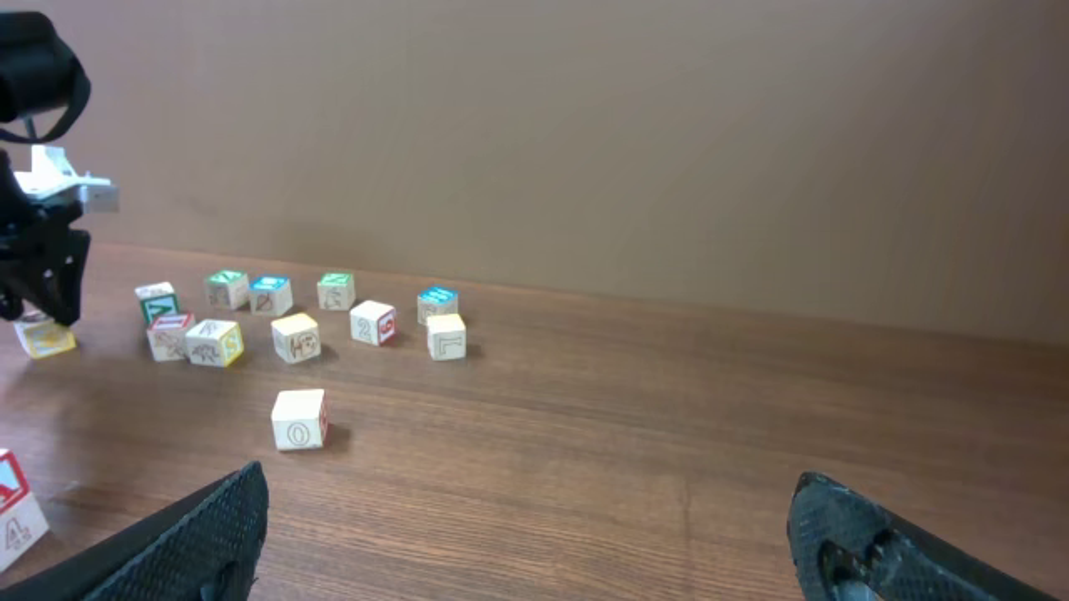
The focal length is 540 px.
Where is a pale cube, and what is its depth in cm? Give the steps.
Position in the image: (298, 414)
Opposite edges: (298, 392), (302, 448)
Size in pixels = sqrt((302 - 298)**2 + (448 - 392)**2) = 56 px
True size ~ 3.8 cm
Distance = focal length * true size / size in pixels = 540 * 3.8 / 56 = 36.6 cm
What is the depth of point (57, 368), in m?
0.441
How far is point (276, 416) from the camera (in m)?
0.356
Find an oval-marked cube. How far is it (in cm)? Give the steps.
Position in the image: (294, 331)
Opposite edges: (290, 316), (302, 359)
Size in pixels = sqrt((302 - 290)**2 + (359 - 316)**2) = 45 px
True size ~ 3.9 cm
Distance = focal length * true size / size in pixels = 540 * 3.9 / 45 = 46.8 cm
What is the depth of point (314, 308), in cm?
56.7
